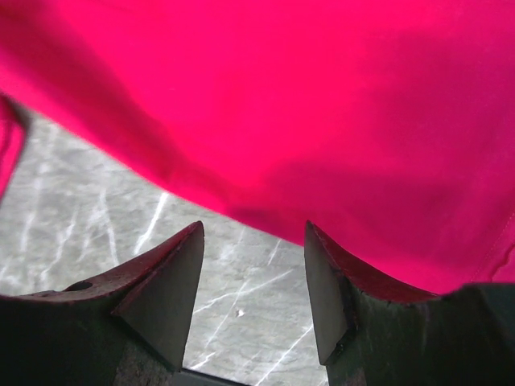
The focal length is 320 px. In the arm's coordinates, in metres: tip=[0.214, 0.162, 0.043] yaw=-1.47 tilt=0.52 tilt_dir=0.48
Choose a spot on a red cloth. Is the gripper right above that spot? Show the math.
Red cloth: pixel (358, 118)
Going straight down, the gripper lands at: (267, 201)
Error right in the image ≈ 0.045 m
Error up in the image ≈ 0.048 m
Image right, in the arm's axes = (cos(yaw), sin(yaw)) = (cos(-1.47), sin(-1.47)) = (0.101, -0.995)
Image up, in the arm's axes = (-sin(yaw), cos(yaw)) = (0.995, 0.101)
Move = error right × image right + error up × image up = 0.045 × (0.101, -0.995) + 0.048 × (0.995, 0.101) = (0.052, -0.040) m
New position = tip + move = (0.214, 0.162) + (0.052, -0.040) = (0.266, 0.122) m
Length of the move = √(0.052² + (-0.040)²) = 0.066 m
Lined up (within 0.02 m)? 0.066 ≥ 0.02, so no
